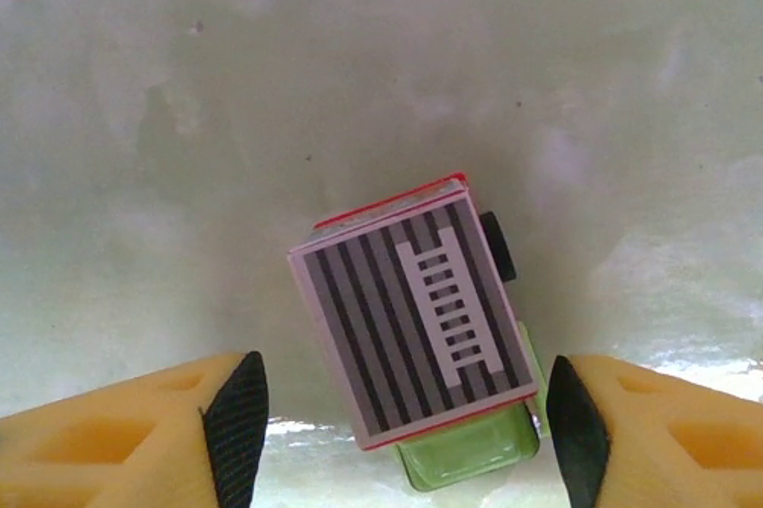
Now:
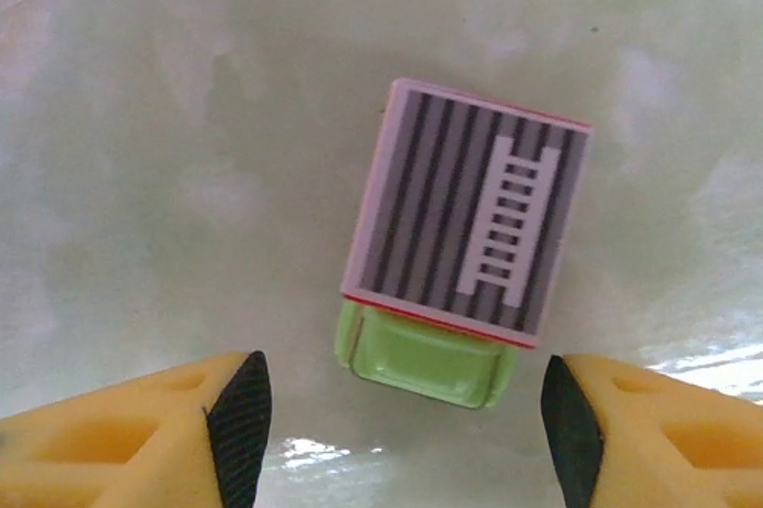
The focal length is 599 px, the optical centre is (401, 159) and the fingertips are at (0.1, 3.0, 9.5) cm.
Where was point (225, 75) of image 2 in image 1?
[158, 106]
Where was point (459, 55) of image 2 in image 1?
[389, 114]
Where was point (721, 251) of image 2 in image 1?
[618, 324]
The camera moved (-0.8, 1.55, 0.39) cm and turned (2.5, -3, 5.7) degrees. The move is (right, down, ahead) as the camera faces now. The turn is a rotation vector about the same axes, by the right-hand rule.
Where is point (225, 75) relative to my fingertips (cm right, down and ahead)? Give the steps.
In image 1: (158, 106)
Lens distortion: small
Without the rotation = (158, 106) rotated by (-2.5, 3, -5.7) degrees = (192, 155)
Shift in y = 155 − 75 = 80 px
Pixels from centre = 155 − 159 = -4 px
Depth = (focal length × move down − pixels from centre × move ahead) / shift = (599 × 1.55 − (-4) × 0.39) / 80 = (928.45 − (-1.56)) / 80 = 930.01 / 80 = 11.6 cm
Right of the camera = (x − centre x) × depth / focal length = (225 − 401) × 11.6 / 599 = -3.4 cm
Down from the camera = (y − centre y) × depth / focal length = (75 − 159) × 11.6 / 599 = -1.6 cm
From the fingertips = (right, down, depth) − fingertips = (-3.4, -1.6, 11.6) − (0.1, 3.0, 9.5) = (-3.5, -4.6, 2.1) cm
Between the fingers? no
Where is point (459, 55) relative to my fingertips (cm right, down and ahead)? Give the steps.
In image 1: (389, 114)
Lens distortion: small
Without the rotation = (389, 114) rotated by (-2.5, 3, -5.7) degrees = (417, 140)
Shift in y = 140 − 55 = 85 px
Pixels from centre = 140 − 159 = -19 px
Depth = (focal length × move down − pixels from centre × move ahead) / shift = (599 × 1.55 − (-19) × 0.39) / 85 = (928.45 − (-7.41)) / 85 = 935.86 / 85 = 11.0 cm
Right of the camera = (x − centre x) × depth / focal length = (459 − 401) × 11.0 / 599 = 1.1 cm
Down from the camera = (y − centre y) × depth / focal length = (55 − 159) × 11.0 / 599 = -1.9 cm
From the fingertips = (right, down, depth) − fingertips = (1.1, -1.9, 11.0) − (0.1, 3.0, 9.5) = (1.0, -4.9, 1.5) cm
Between the fingers? no
